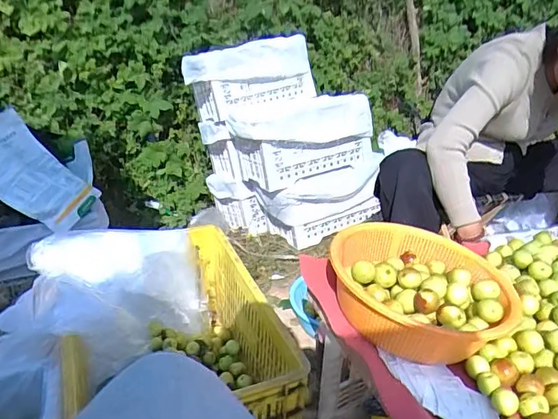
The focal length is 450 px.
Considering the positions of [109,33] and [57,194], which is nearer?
[57,194]

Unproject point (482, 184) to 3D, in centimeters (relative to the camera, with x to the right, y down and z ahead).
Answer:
(60.5, -7.5, 135.0)

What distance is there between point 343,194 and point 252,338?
0.775 m

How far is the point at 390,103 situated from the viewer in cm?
250.5

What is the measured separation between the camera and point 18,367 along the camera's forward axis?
2.512 ft

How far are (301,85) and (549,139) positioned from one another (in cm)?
91.2

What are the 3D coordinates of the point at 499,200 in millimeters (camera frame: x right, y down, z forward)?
(659, -27, 1359)

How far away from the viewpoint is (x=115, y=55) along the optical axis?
1660 mm

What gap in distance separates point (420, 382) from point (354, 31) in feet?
6.842

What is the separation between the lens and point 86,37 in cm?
166.7

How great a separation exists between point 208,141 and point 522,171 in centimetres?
117.3

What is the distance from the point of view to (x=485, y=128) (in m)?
1.167

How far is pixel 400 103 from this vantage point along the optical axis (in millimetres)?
2600

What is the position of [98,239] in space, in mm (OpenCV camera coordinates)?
(-390, 64, 979)

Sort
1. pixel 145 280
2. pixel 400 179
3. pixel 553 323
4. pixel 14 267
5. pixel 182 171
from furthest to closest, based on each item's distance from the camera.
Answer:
pixel 182 171 > pixel 14 267 > pixel 400 179 > pixel 145 280 > pixel 553 323

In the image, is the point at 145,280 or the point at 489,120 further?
the point at 489,120

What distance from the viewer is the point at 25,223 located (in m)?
1.311

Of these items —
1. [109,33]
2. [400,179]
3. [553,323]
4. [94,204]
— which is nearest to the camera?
[553,323]

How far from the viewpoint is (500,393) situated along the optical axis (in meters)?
0.558

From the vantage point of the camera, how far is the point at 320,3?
7.199ft

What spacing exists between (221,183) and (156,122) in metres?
0.397

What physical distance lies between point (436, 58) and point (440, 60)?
0.038 meters

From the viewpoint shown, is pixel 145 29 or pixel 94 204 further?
pixel 145 29
